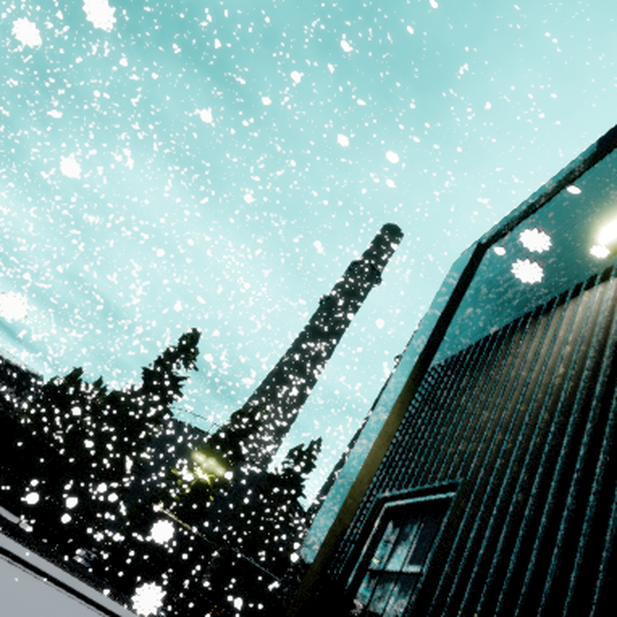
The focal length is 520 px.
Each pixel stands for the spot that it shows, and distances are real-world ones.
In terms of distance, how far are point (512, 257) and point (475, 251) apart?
1.28 m

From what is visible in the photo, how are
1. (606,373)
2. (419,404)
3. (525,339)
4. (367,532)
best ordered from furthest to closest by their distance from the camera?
1. (419,404)
2. (367,532)
3. (525,339)
4. (606,373)

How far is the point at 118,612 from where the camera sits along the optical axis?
21.2 metres

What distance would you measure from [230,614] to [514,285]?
2840cm

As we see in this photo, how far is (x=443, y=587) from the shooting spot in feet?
11.2

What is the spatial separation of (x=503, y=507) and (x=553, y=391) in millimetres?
972

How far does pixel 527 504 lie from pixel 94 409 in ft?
154

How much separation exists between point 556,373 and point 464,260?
4.35 m

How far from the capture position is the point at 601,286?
4.11m

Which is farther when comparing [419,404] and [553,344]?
[419,404]

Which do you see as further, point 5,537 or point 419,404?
point 5,537

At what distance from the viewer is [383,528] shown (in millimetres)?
5144

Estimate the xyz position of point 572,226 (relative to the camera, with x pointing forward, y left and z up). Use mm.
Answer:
(5506, -2955, 895)

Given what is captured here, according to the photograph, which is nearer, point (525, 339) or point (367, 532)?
point (525, 339)

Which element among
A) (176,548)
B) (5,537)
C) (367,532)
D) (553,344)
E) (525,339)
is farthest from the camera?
(176,548)

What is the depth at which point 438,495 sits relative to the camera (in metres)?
4.41

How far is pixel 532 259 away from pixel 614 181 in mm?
1186

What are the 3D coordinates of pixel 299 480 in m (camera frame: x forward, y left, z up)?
(42.44, 0.44, -14.24)

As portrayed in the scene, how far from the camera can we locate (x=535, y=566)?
109 inches

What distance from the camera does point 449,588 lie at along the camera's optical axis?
131 inches

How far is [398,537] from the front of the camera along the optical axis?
478 cm

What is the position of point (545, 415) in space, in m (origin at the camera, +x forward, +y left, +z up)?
(3.63, -1.76, -0.79)

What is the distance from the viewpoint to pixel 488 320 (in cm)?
592
